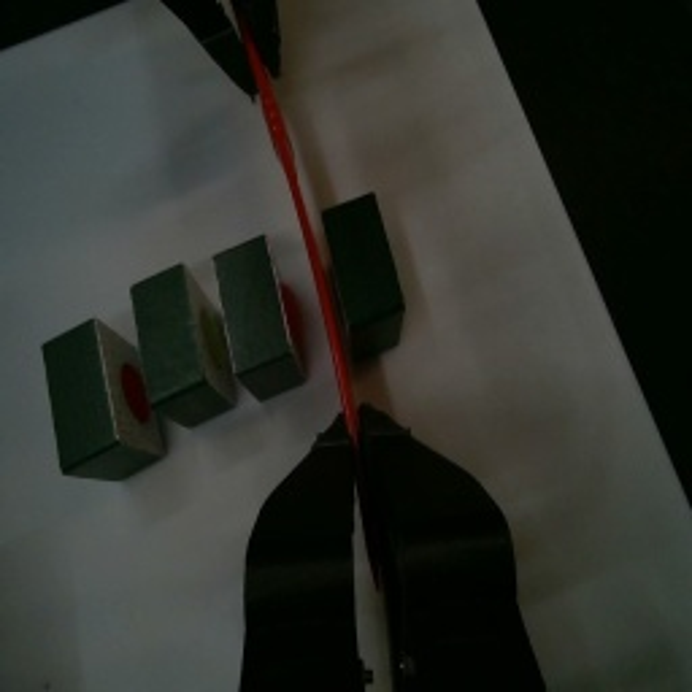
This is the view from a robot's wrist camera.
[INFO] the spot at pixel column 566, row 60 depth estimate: 0.193 meters
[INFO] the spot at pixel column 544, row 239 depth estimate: 0.171 meters
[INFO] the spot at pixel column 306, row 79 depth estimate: 0.198 meters
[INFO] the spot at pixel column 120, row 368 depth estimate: 0.147 meters
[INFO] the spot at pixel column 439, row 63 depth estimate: 0.195 meters
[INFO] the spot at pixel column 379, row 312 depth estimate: 0.137 meters
